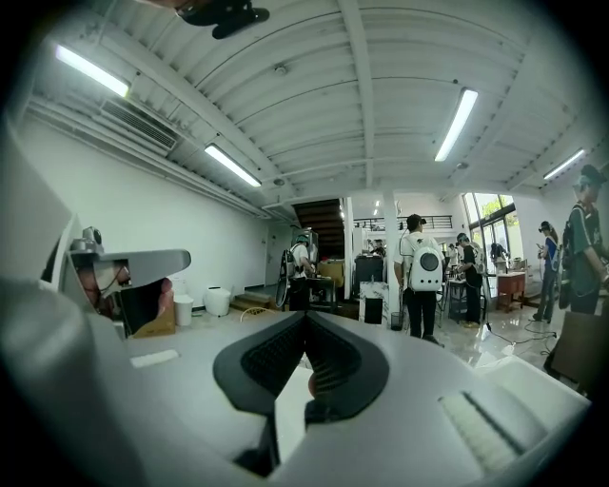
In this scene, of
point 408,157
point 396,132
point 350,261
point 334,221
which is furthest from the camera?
point 334,221

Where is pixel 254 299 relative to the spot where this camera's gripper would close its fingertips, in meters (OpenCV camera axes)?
(-1.233, 1.314, 3.025)

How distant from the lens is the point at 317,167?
2.150m

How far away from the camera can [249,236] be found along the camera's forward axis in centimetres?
392.4

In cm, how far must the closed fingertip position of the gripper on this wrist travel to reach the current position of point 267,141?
231.6

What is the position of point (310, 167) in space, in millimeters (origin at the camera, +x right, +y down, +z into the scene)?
(55, -1195, 2191)

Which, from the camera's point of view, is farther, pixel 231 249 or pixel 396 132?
pixel 231 249

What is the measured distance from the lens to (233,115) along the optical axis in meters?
1.297

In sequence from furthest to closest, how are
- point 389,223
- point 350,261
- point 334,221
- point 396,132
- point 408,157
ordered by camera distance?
point 334,221 > point 350,261 > point 389,223 > point 408,157 > point 396,132

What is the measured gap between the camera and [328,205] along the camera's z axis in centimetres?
356.5

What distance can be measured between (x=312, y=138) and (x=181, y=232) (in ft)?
9.095

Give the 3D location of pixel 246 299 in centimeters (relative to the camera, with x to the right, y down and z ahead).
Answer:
(-142.3, 137.1, 310.7)

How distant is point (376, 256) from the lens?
2.738m

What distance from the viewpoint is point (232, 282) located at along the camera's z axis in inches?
128.52

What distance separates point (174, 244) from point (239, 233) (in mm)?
1669

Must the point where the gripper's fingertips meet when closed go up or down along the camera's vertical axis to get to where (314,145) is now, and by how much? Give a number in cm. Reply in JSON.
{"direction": "up", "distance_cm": 146.4}

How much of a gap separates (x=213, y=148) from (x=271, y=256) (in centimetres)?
366.2

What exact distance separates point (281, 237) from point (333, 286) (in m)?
2.950

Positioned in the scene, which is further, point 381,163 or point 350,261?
point 350,261

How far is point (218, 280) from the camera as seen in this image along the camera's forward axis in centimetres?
288.4

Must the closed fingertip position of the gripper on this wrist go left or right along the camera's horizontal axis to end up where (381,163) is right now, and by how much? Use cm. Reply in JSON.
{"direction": "right", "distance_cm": 127.9}

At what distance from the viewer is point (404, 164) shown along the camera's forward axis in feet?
6.728

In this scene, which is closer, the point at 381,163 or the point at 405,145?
the point at 405,145

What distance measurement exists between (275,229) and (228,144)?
3300 mm

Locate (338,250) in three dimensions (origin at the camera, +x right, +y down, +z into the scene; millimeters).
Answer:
(900, 277, 4109)

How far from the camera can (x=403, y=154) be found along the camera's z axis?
6.009ft

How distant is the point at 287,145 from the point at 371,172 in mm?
1420
